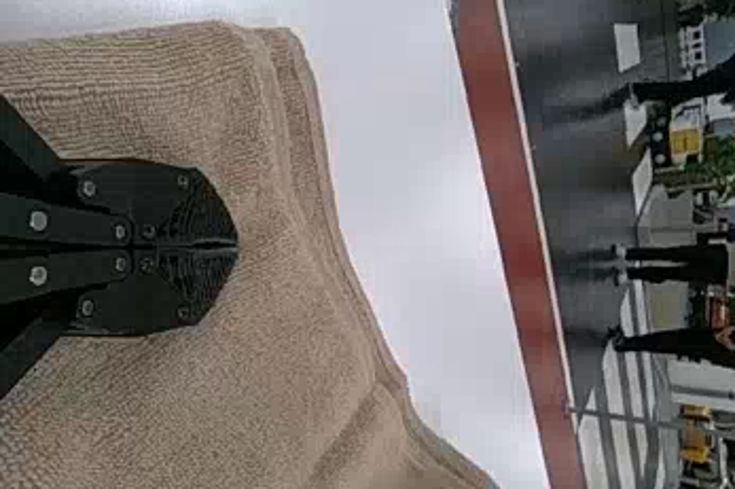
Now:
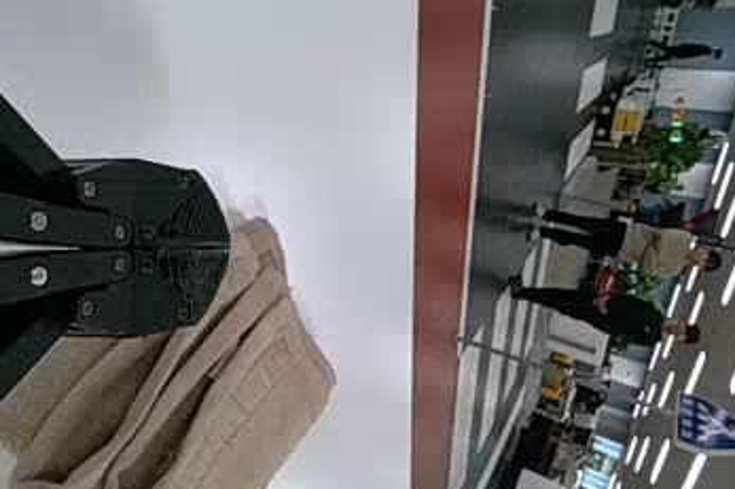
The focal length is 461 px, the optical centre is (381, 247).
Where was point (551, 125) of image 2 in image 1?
[607, 162]
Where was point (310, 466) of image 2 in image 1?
out of view
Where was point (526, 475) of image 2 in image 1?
out of view
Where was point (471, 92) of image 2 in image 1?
[516, 148]
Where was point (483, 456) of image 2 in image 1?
out of view
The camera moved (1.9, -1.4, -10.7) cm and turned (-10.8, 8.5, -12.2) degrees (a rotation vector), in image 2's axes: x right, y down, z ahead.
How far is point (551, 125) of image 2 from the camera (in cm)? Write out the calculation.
Same point in image 1: (607, 162)
Lens distortion: small
Corrected for the turn = (607, 162) rotated by (10.8, -8.5, 12.2) degrees = (557, 120)
Disparity in x = 557 - 551 = 6 px, too small to triangulate
Depth ~ 505.9 cm
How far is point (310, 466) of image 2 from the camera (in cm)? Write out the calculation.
Same point in image 1: out of view, so can't triangulate
Depth ~ 50.4 cm
